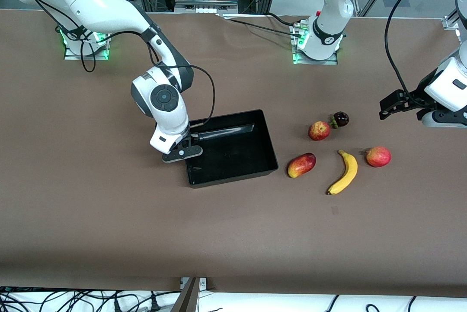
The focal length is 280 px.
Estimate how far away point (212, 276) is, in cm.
96.1
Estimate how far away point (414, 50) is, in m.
1.275
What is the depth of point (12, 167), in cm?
109.9
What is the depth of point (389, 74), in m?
1.231
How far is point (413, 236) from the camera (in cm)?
101.6
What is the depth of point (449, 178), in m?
1.085
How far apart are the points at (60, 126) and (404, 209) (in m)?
1.371
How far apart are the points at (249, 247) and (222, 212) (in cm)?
15.1
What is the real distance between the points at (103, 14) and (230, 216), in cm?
74.9
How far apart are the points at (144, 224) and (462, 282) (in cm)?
112.4
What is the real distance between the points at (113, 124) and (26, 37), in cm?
61.7
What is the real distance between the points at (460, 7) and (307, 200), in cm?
71.4
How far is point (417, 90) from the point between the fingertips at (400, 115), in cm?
11.7
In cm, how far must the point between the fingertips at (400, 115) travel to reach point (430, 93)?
20.4
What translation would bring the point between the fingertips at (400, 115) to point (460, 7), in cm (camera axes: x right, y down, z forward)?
-5.6, -14.7, -21.9
